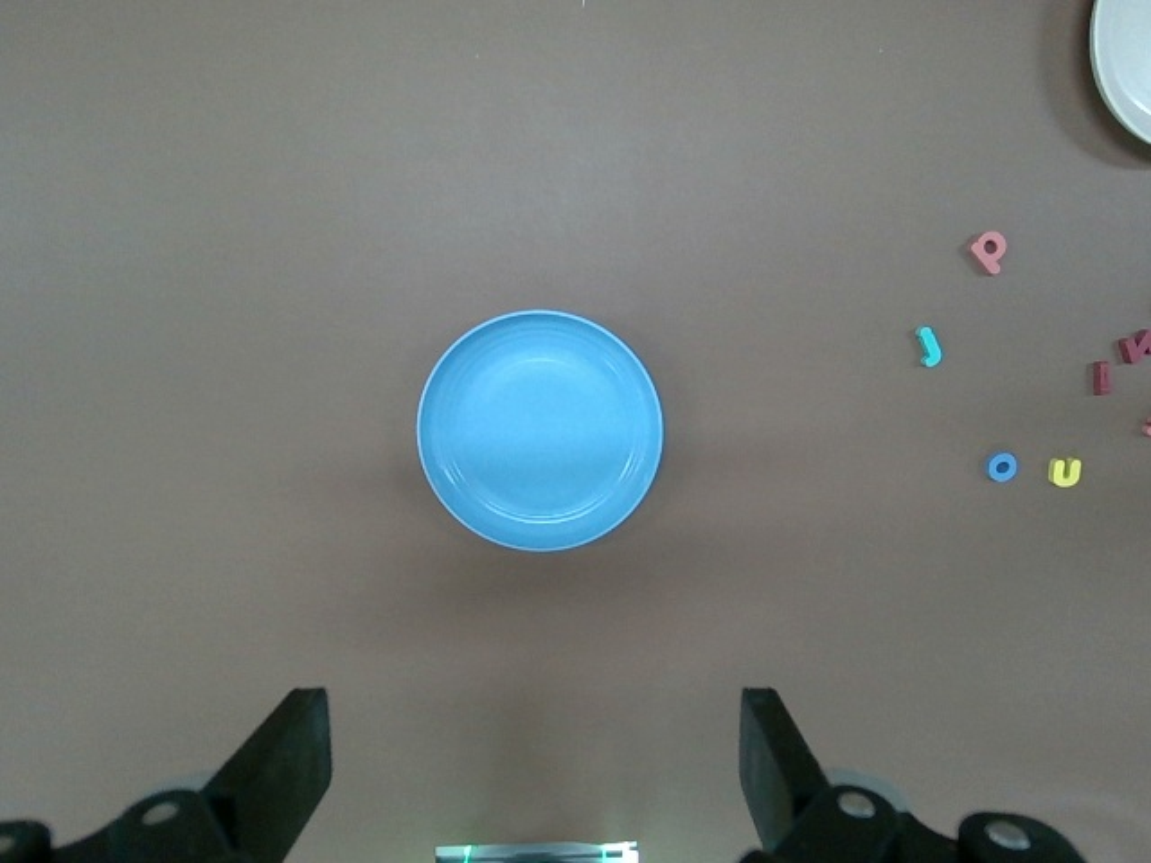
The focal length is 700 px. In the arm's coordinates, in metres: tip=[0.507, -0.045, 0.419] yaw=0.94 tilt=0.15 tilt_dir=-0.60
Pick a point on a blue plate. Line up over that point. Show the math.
Blue plate: pixel (542, 421)
Spot straight below the gripper: (565, 395)
Gap right in the picture ~ -0.020 m
Gap up in the picture ~ -0.021 m
Picture right, in the arm's axes = (cos(yaw), sin(yaw)) = (cos(0.94), sin(0.94)) = (0.590, 0.808)
Picture up, in the arm's axes = (-sin(yaw), cos(yaw)) = (-0.808, 0.590)
Move = gap right * picture right + gap up * picture up = -0.020 * (0.590, 0.808) + (-0.021) * (-0.808, 0.590) = (0.005, -0.029) m
Target = tip + move = (0.507, -0.045) + (0.005, -0.029) = (0.512, -0.074) m
Length of the move = sqrt(0.005**2 + (-0.029)**2) = 0.029 m
Lined up already (within 0.02 m)? 0.029 >= 0.02, so no
